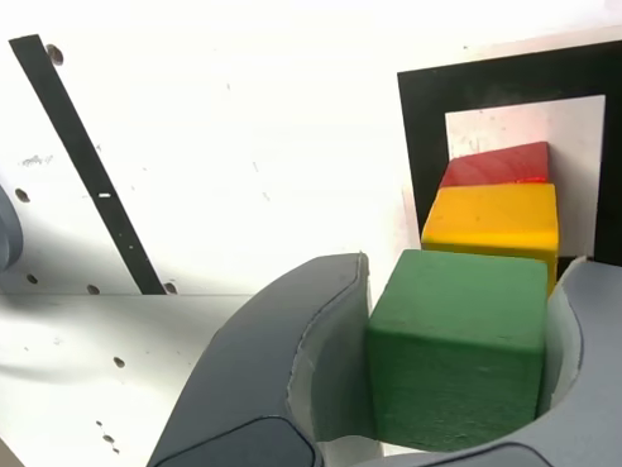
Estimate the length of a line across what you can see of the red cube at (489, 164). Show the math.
Real span: about 4.0 cm
Edge pixels: (448, 166), (549, 162)
Span in pixels = sqrt((549 - 448)^2 + (166 - 162)^2) = 101 px
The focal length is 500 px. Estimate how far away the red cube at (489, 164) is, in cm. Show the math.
Distance from the camera = focal length * real span / span in pixels = 500 * 4.0 / 101 = 19.8 cm
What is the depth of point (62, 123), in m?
0.260
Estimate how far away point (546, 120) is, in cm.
19.7
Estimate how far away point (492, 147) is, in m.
0.209
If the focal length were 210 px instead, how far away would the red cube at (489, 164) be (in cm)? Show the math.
Distance from the camera = focal length * real span / span in pixels = 210 * 4.0 / 101 = 8.3 cm
